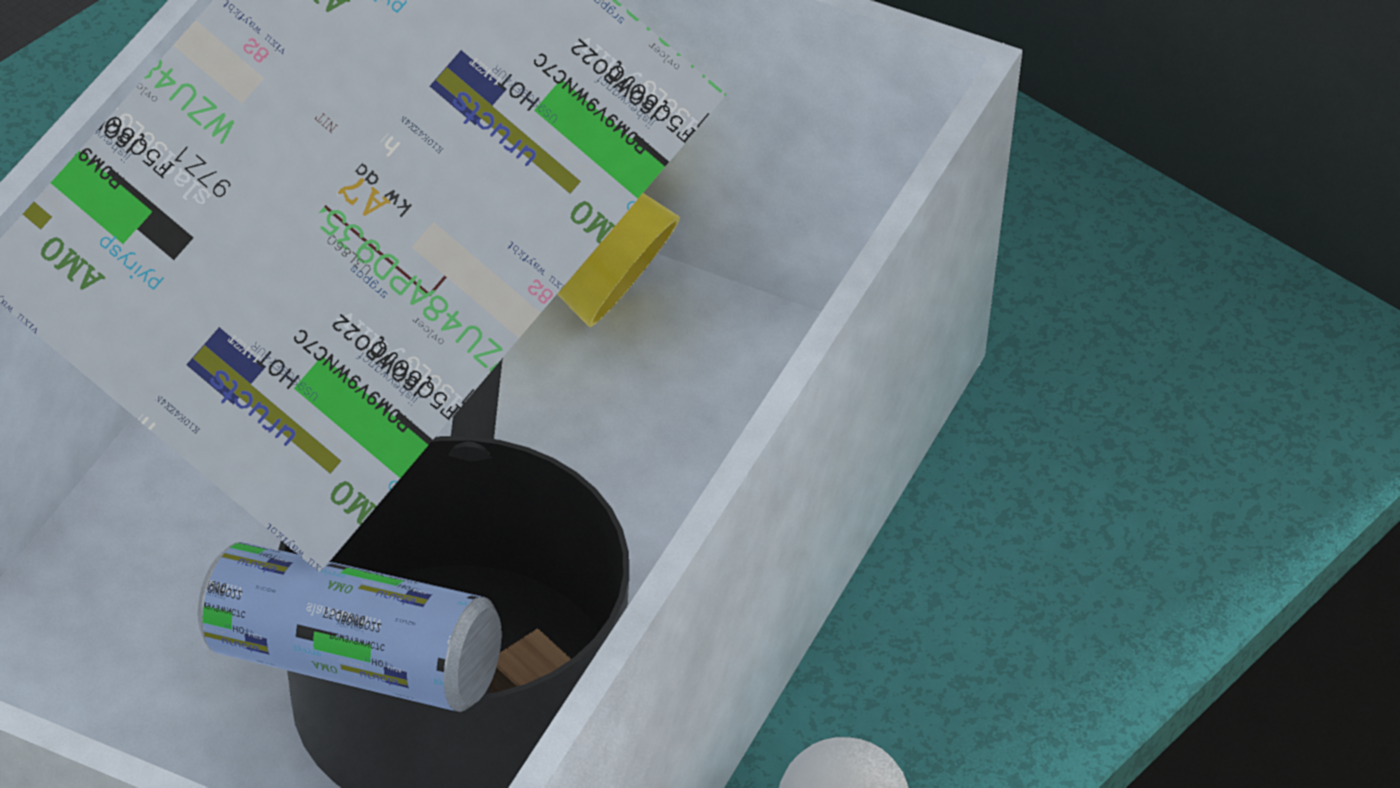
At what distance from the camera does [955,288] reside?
1861 mm

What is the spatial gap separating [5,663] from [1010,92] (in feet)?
1.907

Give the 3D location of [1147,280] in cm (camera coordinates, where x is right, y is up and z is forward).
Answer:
(25.1, 6.4, 202.3)

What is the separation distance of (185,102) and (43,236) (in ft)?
0.296

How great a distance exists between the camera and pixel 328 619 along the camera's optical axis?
1638 mm

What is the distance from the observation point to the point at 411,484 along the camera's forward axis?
5.922 ft

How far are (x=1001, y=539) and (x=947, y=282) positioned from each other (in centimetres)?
14.4

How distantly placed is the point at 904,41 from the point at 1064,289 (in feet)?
0.789

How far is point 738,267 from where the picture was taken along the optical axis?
2.000m

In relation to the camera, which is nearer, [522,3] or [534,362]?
[522,3]

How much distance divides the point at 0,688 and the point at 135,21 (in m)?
0.515

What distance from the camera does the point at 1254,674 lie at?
2.282 m

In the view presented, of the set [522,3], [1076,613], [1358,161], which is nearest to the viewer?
[522,3]

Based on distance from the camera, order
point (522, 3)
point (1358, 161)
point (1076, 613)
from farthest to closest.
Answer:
point (1358, 161)
point (1076, 613)
point (522, 3)

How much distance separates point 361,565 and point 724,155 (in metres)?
0.308

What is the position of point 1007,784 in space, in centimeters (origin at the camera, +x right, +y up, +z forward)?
(15.1, -19.2, 177.3)

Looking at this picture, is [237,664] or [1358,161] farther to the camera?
[1358,161]

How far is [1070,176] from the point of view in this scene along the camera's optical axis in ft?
6.828

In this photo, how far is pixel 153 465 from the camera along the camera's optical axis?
1.900 metres

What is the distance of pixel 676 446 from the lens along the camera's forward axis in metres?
1.920

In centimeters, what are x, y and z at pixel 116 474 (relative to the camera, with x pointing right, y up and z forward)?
(-30.7, -4.2, 189.4)

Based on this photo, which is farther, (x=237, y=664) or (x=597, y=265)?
(x=597, y=265)

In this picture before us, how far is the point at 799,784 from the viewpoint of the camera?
1.701 metres
